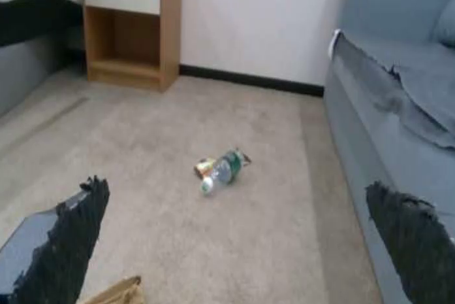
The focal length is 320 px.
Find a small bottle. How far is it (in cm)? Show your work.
Pixel: (228, 165)
Edges: (203, 192), (242, 153)
Size in pixels = √((242 − 203)² + (192 − 153)²) = 55 px
Physical size ≈ 16.8 cm
Depth = focal length × physical size / size in pixels = 320 × 16.8 / 55 = 97.7 cm
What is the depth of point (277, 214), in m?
0.871
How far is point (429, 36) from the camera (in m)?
1.370
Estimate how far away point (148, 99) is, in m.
1.480
